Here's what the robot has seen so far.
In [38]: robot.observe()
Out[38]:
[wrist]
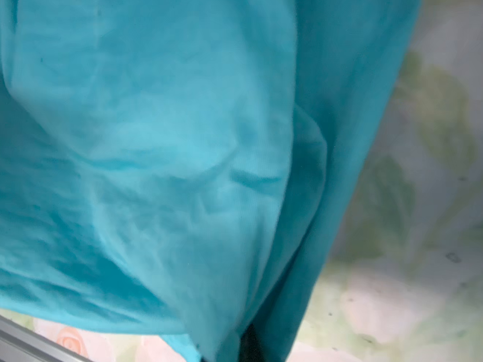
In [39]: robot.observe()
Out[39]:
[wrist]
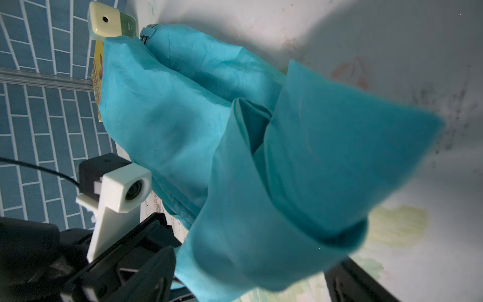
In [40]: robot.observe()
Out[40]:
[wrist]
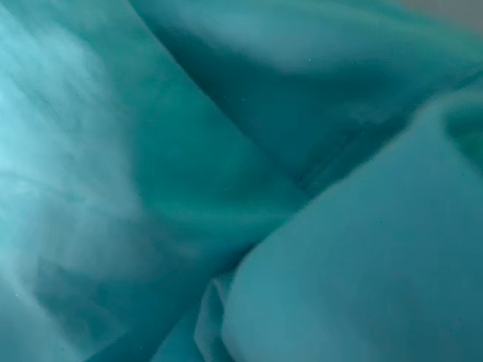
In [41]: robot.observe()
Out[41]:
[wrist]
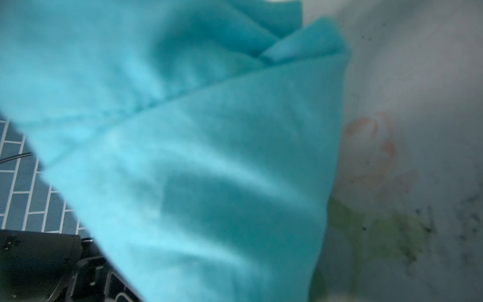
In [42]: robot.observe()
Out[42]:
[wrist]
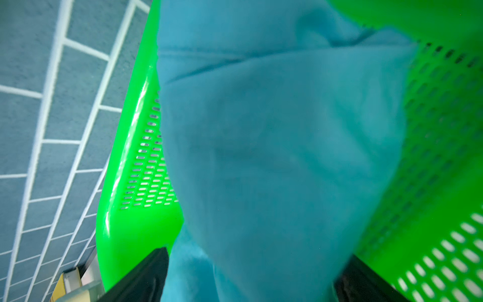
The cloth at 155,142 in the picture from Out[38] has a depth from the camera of 0.116 m.
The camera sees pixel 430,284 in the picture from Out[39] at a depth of 0.110 m.
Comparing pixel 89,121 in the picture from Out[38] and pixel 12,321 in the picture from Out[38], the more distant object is pixel 12,321 in the picture from Out[38].
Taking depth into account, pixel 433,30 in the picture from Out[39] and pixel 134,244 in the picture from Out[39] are 0.262 m apart.
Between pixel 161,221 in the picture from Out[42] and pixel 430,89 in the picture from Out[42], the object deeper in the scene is pixel 161,221 in the picture from Out[42].
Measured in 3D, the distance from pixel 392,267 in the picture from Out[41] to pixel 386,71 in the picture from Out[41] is 0.089 m.
